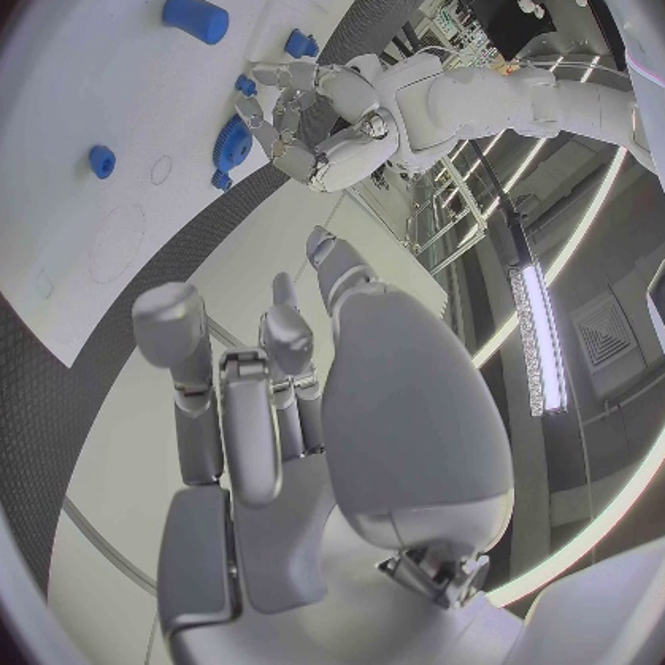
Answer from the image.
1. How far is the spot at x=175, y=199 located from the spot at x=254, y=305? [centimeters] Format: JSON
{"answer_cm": 91.5}
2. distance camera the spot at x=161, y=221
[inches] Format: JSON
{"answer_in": 6.7}
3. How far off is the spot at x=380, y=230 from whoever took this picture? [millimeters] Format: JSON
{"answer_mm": 1359}
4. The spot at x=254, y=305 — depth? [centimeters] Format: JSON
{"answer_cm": 105.8}
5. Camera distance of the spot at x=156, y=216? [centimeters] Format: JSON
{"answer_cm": 15.9}
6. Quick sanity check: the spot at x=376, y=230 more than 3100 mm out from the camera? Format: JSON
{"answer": false}
